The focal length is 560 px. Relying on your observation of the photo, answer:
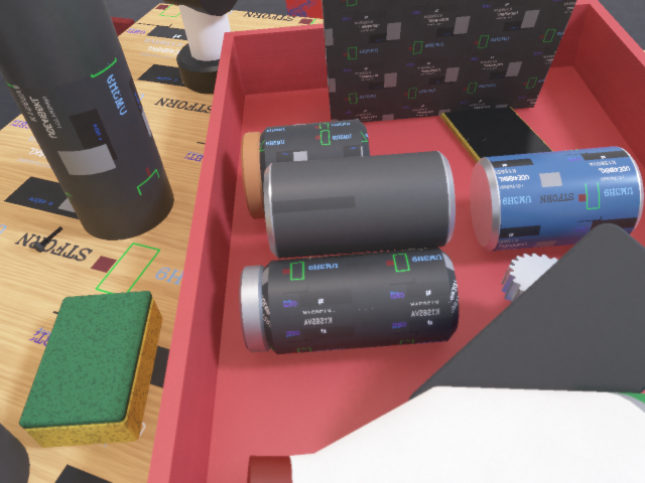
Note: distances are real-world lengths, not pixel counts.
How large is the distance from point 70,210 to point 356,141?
288mm

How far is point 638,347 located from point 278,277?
210 mm

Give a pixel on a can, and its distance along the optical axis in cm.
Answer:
[359,204], 35.5 cm

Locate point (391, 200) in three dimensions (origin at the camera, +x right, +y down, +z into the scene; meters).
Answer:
(0.044, -0.026, 0.355)

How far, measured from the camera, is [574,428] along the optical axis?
0.213 metres

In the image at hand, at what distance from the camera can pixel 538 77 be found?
21.60 inches

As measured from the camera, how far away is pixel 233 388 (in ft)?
1.276

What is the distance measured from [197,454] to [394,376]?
139 millimetres

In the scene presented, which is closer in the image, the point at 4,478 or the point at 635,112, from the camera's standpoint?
the point at 4,478

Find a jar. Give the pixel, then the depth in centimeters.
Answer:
(349,301), 36.0 centimeters

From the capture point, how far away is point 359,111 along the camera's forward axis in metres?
0.575

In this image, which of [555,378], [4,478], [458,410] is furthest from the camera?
[4,478]

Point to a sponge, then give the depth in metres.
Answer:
[95, 371], 0.370 metres

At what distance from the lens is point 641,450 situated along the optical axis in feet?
0.689

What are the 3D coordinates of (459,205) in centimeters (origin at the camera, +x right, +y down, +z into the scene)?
(12.1, -3.2, 49.9)

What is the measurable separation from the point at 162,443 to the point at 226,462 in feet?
0.250

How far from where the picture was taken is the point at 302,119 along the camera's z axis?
2.002ft

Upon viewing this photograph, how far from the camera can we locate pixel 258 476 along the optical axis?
209 mm

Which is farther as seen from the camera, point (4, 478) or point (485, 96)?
point (485, 96)

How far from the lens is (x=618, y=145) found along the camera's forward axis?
0.540m
